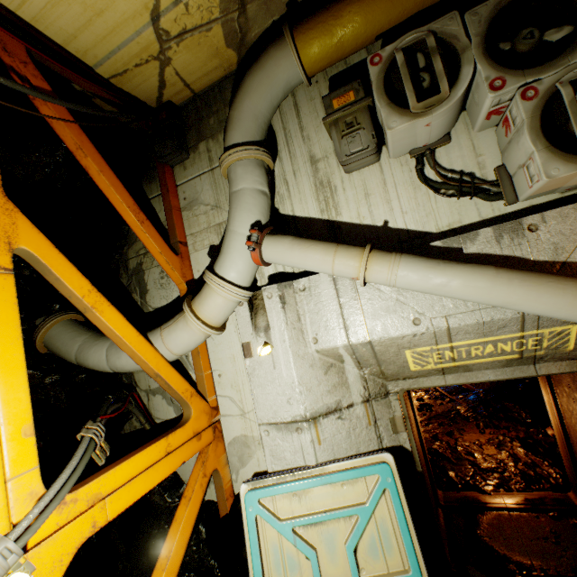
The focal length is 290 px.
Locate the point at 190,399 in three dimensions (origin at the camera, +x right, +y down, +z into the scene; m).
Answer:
(-1.26, 1.43, 3.71)

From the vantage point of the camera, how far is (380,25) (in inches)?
113

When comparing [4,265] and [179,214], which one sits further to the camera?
[179,214]

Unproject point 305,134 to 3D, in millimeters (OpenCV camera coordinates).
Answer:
(214, -1969, 3695)

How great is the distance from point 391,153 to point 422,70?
0.74 metres

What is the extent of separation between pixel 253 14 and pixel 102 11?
1.61m

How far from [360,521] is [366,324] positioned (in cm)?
186

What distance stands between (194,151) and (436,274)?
3.81 meters

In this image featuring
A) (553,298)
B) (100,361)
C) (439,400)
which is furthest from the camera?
(439,400)

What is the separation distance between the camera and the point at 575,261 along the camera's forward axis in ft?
8.05

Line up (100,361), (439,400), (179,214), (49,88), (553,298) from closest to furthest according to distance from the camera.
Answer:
(553,298)
(49,88)
(100,361)
(179,214)
(439,400)

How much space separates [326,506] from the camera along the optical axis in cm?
285

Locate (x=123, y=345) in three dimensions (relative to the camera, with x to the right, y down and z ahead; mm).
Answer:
(-1803, 624, 3145)

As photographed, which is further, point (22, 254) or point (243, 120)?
point (243, 120)

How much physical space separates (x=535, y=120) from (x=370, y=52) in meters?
2.06

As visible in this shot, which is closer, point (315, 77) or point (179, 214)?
point (315, 77)

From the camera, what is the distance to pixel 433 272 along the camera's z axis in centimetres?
257

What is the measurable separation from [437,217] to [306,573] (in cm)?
374

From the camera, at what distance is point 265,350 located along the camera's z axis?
3.24 meters

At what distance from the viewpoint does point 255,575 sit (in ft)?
8.75

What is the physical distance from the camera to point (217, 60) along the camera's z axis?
3.84m

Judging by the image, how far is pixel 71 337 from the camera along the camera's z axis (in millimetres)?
3803

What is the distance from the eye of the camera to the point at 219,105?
420cm
